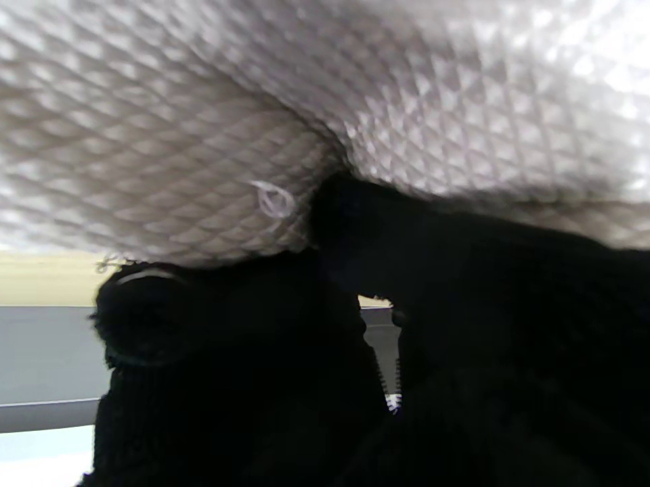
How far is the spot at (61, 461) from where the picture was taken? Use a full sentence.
The spot at (61, 461) sits 0.384 metres from the camera.
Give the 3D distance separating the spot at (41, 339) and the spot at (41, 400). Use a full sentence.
Going straight from the spot at (41, 339) to the spot at (41, 400) covers 0.068 metres.
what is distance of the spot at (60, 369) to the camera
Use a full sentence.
The spot at (60, 369) sits 0.426 metres from the camera.
